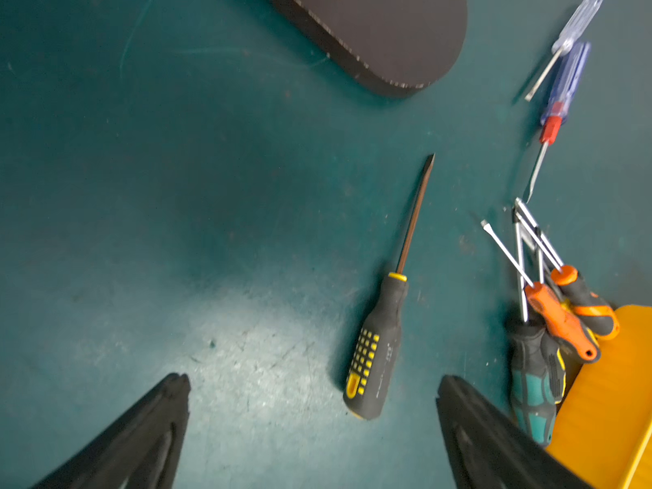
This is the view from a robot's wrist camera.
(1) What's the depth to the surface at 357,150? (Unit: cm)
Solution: 20.0 cm
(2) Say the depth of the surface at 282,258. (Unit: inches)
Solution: 7.2 in
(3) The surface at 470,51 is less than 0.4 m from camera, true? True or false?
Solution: True
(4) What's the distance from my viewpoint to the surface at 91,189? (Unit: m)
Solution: 0.141 m
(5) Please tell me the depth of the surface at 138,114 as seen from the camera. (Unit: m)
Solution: 0.147 m
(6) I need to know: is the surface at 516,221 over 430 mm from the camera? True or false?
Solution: False
